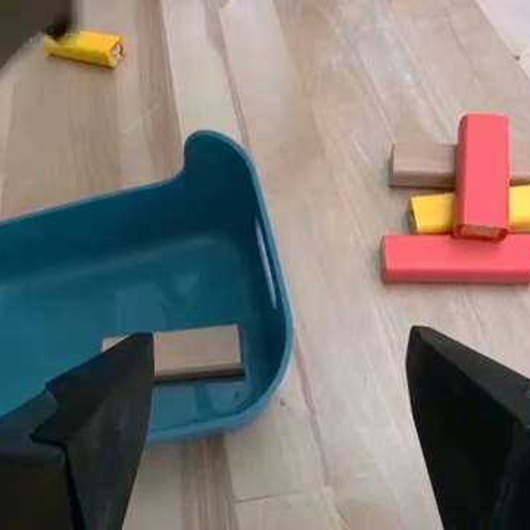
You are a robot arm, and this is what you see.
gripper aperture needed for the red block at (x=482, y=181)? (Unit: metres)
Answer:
To fit around the red block at (x=482, y=181), the fingers should spread 0.025 m.
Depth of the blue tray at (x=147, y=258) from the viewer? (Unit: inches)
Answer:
The z-distance from the camera to the blue tray at (x=147, y=258) is 11.7 in.
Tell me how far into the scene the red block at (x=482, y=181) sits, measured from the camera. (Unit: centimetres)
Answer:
From the lens, the red block at (x=482, y=181) is about 24.9 cm away.
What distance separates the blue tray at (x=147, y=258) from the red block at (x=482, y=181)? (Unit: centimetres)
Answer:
The vector from the blue tray at (x=147, y=258) to the red block at (x=482, y=181) has a length of 19.2 cm.
